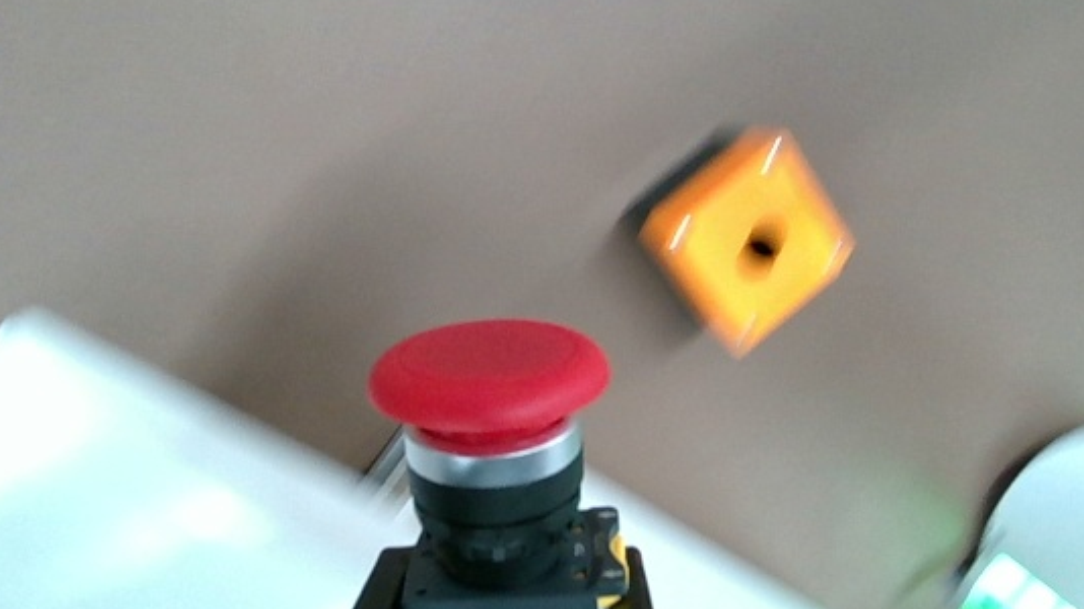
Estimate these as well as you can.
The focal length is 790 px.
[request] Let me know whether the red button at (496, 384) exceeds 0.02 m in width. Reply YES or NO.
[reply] YES
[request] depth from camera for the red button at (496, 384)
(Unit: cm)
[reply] Depth: 12.3 cm.
